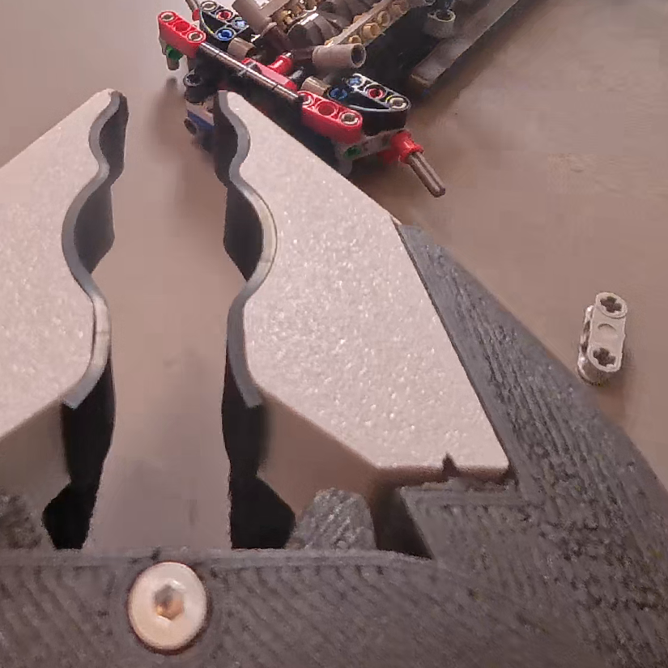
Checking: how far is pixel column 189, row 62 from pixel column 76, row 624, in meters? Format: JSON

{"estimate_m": 0.203}

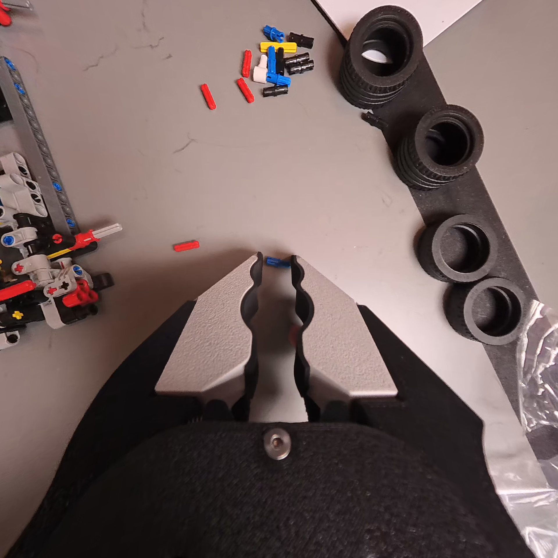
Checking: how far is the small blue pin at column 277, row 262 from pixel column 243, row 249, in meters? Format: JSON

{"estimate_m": 0.025}

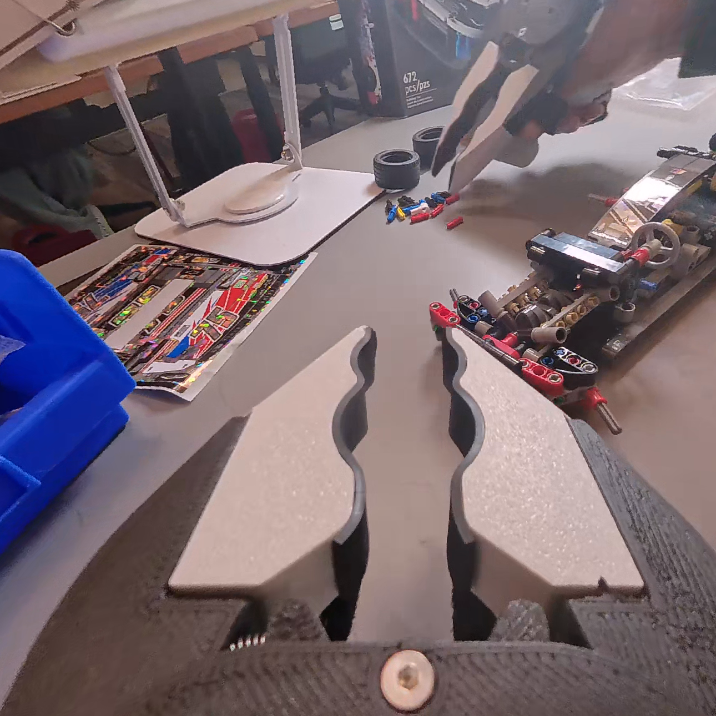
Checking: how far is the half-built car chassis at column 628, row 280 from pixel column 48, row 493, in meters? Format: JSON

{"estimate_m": 0.298}

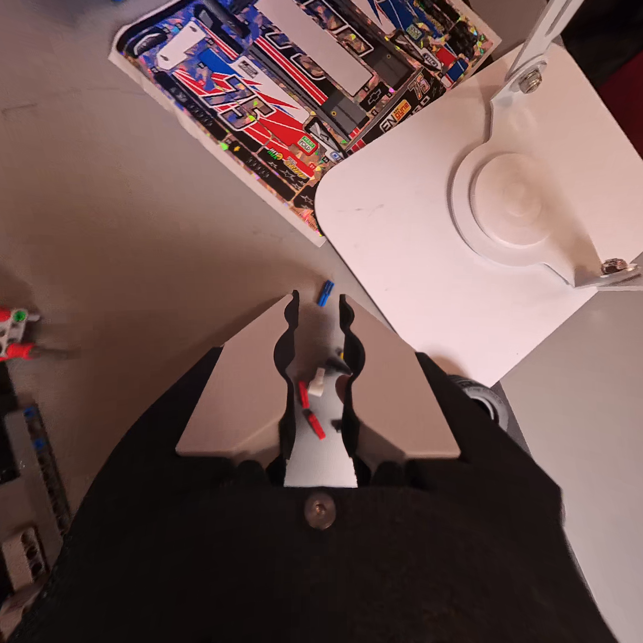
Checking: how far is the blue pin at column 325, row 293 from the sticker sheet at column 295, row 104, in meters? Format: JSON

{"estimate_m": 0.121}

